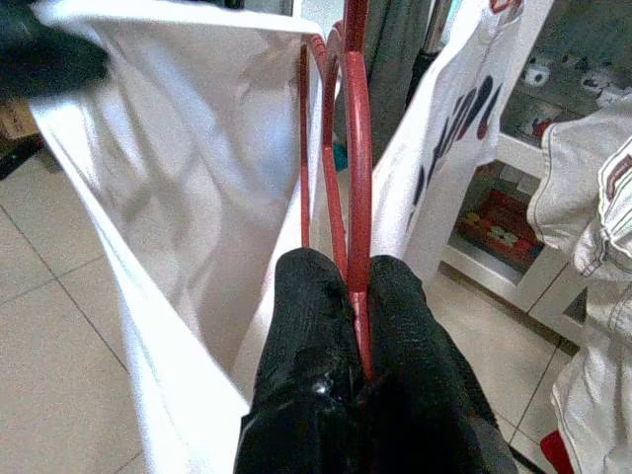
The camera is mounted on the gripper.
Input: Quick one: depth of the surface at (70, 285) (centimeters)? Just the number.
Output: 101.4
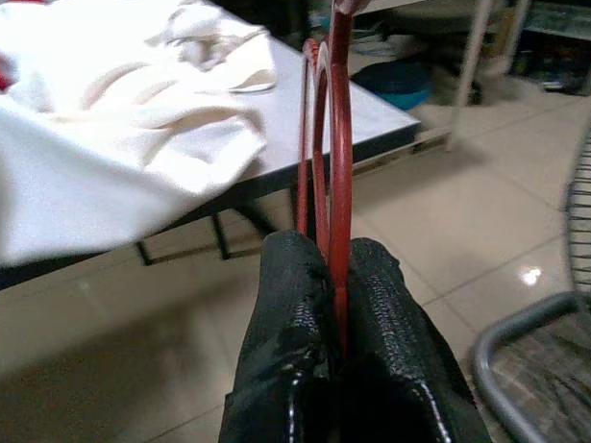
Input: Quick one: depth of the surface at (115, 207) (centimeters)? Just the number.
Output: 19.7
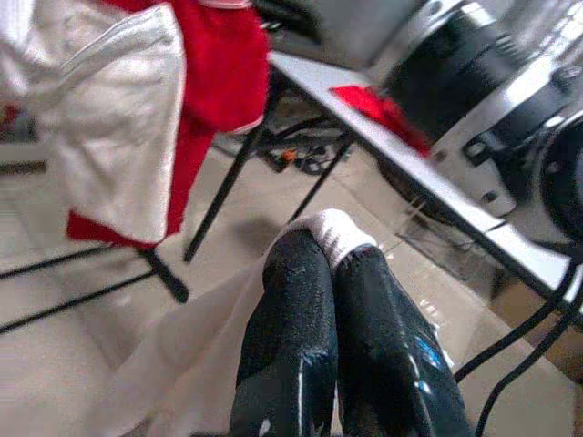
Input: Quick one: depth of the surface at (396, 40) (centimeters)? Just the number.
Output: 16.3
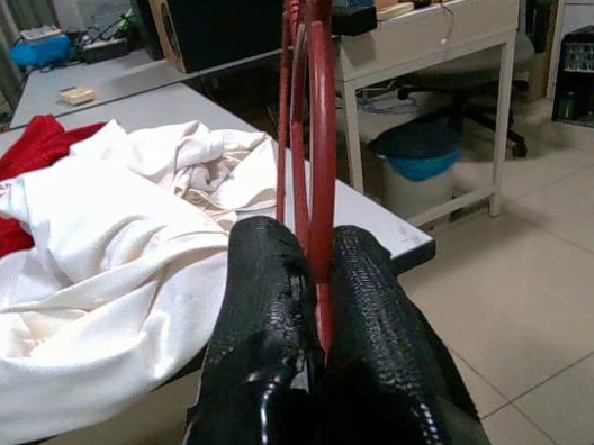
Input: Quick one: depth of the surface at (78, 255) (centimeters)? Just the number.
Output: 25.6
